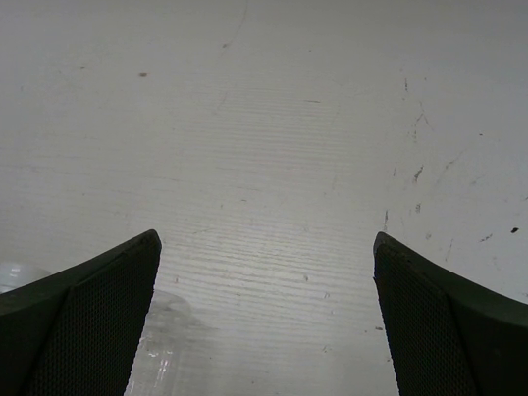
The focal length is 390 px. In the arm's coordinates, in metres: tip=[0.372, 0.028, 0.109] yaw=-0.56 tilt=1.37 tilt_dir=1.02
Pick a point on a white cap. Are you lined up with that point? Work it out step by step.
White cap: pixel (11, 275)
Going straight down, the gripper lands at: (277, 299)
Gap right in the image ~ -0.173 m
Gap up in the image ~ 0.014 m
Image right, in the arm's axes = (cos(yaw), sin(yaw)) = (cos(-0.56), sin(-0.56)) = (0.847, -0.531)
Image up, in the arm's axes = (-sin(yaw), cos(yaw)) = (0.531, 0.847)
Move = gap right * image right + gap up * image up = -0.173 * (0.847, -0.531) + 0.014 * (0.531, 0.847) = (-0.139, 0.104) m
Target = tip + move = (0.372, 0.028) + (-0.139, 0.104) = (0.233, 0.132) m
Length of the move = sqrt((-0.139)**2 + 0.104**2) = 0.174 m
Lined up (within 0.02 m)? 0.174 >= 0.02, so no
